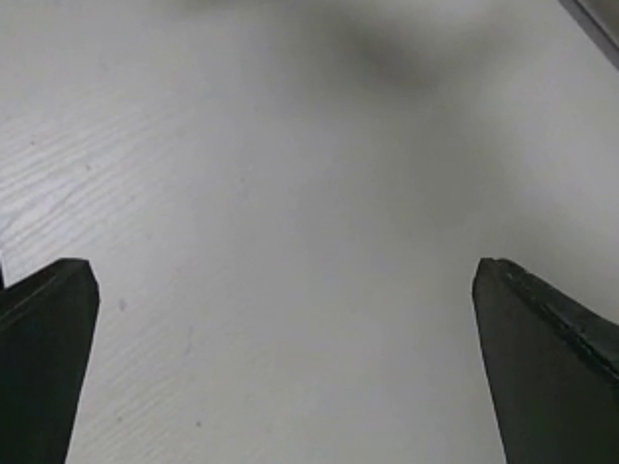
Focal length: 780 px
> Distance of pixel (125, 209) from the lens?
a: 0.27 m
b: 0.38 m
b: 0.38 m
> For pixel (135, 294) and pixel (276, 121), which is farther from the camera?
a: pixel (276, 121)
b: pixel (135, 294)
a: pixel (276, 121)
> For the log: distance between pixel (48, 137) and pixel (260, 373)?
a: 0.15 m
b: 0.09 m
a: 0.15 m
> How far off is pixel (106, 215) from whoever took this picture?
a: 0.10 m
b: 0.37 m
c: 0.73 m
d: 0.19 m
b: 0.37 m
